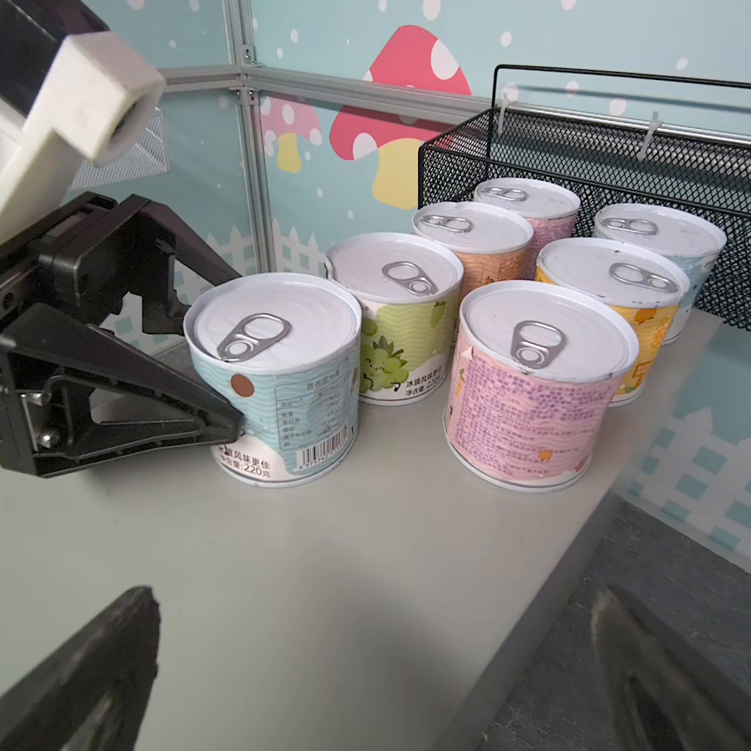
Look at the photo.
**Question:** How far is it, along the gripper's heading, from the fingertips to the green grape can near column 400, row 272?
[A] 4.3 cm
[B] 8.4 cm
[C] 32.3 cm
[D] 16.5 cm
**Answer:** [D]

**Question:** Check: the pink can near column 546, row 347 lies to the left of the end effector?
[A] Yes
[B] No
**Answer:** [B]

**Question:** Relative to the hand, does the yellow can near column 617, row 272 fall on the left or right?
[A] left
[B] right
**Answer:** [B]

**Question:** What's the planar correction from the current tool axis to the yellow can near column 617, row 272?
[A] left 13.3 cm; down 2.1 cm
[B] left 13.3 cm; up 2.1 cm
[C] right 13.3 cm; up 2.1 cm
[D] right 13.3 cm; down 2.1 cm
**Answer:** [C]

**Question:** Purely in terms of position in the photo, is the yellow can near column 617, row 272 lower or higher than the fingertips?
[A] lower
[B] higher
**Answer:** [B]

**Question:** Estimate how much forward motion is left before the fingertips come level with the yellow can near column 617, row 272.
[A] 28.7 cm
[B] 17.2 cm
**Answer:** [B]

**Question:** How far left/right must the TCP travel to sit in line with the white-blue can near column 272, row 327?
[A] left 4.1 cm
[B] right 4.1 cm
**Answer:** [A]

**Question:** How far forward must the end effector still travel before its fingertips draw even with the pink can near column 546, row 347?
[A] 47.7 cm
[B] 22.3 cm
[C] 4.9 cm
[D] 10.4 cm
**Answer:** [D]

